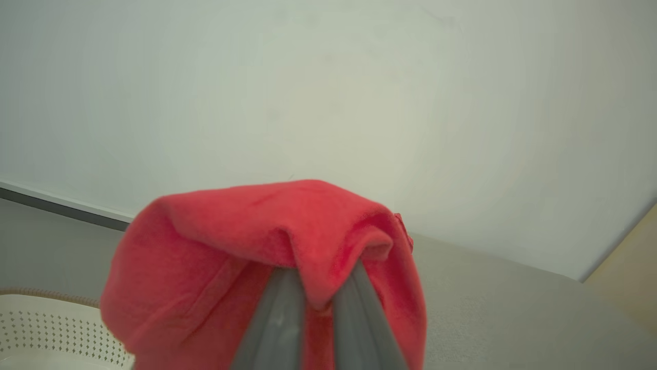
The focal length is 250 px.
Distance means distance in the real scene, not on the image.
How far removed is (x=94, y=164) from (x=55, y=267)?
11.35 inches

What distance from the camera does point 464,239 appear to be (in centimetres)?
83.6

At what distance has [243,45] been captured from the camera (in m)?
0.586

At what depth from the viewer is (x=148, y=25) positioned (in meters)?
0.558

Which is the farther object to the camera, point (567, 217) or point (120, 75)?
point (567, 217)

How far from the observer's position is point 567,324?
19.21 inches

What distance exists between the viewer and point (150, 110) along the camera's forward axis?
635 mm

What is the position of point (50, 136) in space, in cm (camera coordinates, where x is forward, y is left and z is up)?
(64.8, 77.0, 18.4)

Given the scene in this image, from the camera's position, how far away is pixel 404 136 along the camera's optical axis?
2.251 ft

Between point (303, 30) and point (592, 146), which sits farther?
point (592, 146)

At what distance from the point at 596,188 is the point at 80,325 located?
4.539ft

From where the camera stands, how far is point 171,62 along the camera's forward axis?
23.33 inches

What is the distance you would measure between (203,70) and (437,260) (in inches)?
27.80

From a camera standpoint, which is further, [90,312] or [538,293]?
[538,293]

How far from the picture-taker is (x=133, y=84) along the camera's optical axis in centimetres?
60.8

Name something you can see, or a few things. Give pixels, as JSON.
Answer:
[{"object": "basket", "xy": [52, 329]}]

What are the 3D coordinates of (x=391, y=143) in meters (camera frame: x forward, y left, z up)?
(0.693, -0.169, 0.168)

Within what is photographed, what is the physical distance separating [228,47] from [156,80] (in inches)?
7.90
